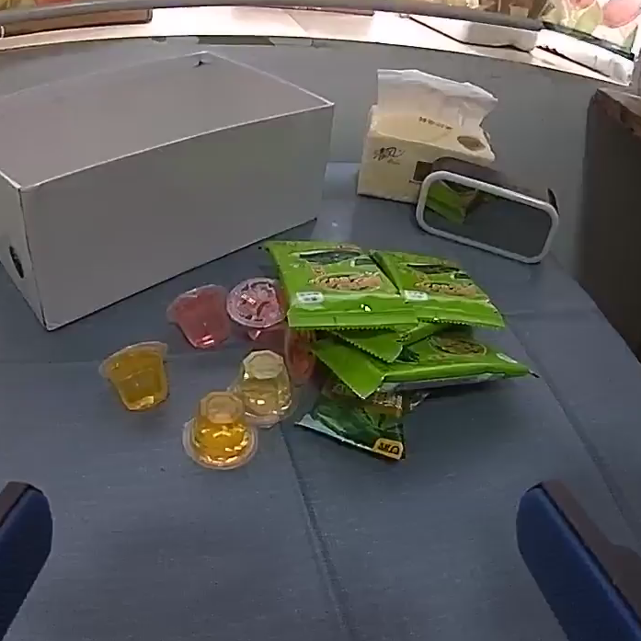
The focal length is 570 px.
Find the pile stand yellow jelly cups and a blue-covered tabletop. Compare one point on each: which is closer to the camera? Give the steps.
Pile stand yellow jelly cups: at (135, 374), depth ≈ 35.1 cm
Blue-covered tabletop: at (207, 607), depth ≈ 26.6 cm
Comparison: 26.6 < 35.1
Closer to the camera: blue-covered tabletop
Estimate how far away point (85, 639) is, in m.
0.243
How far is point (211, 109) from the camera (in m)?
0.606
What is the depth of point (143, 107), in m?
0.565
